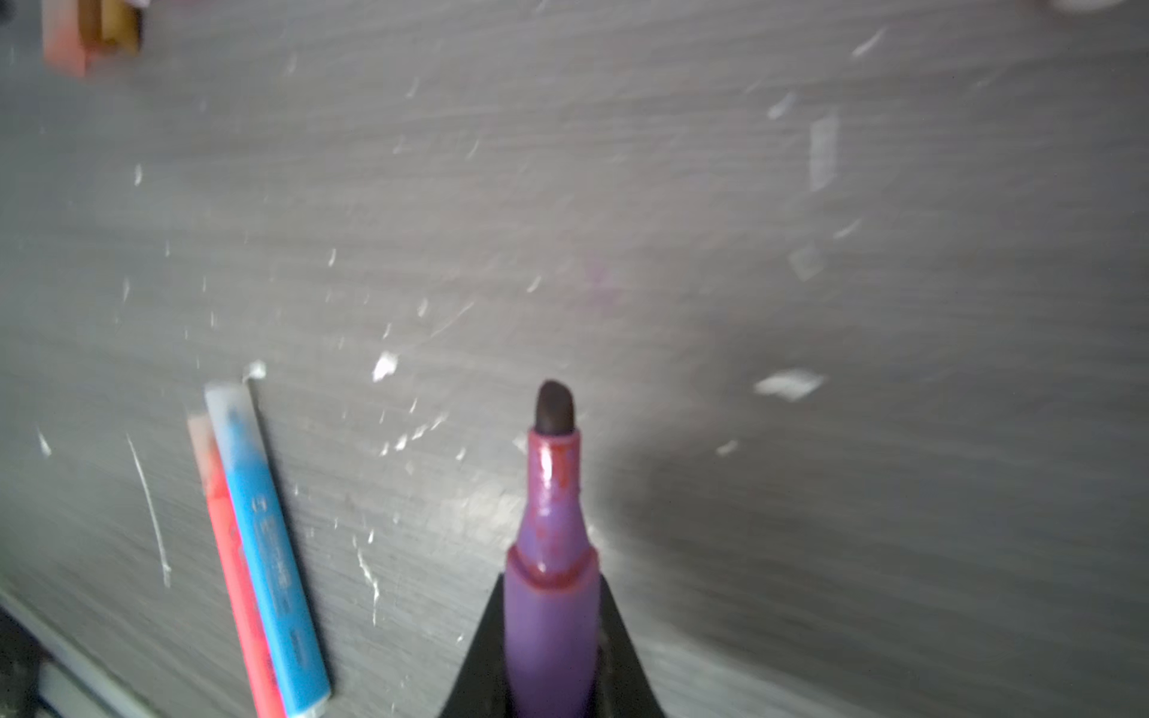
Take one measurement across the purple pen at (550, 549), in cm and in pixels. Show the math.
Actual span: about 1.3 cm
Edges: (510, 549), (594, 549)
Span in pixels = 594 - 510 = 84 px
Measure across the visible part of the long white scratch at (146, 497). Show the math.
Actual span: about 7.6 cm
Edges: (132, 442), (170, 586)
Span in pixels = sqrt((170 - 132)^2 + (586 - 442)^2) = 149 px
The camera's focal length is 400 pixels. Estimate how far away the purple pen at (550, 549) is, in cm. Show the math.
Depth = focal length * actual span / span in pixels = 400 * 1.3 / 84 = 6.2 cm
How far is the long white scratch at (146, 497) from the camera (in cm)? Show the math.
Depth = focal length * actual span / span in pixels = 400 * 7.6 / 149 = 20.4 cm
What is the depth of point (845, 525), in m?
0.102
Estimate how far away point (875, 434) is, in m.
0.100
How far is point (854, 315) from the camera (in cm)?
10.1
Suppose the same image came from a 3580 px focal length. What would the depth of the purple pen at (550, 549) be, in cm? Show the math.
Depth = focal length * actual span / span in pixels = 3580 * 1.3 / 84 = 55.4 cm
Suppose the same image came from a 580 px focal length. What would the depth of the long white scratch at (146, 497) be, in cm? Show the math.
Depth = focal length * actual span / span in pixels = 580 * 7.6 / 149 = 29.6 cm
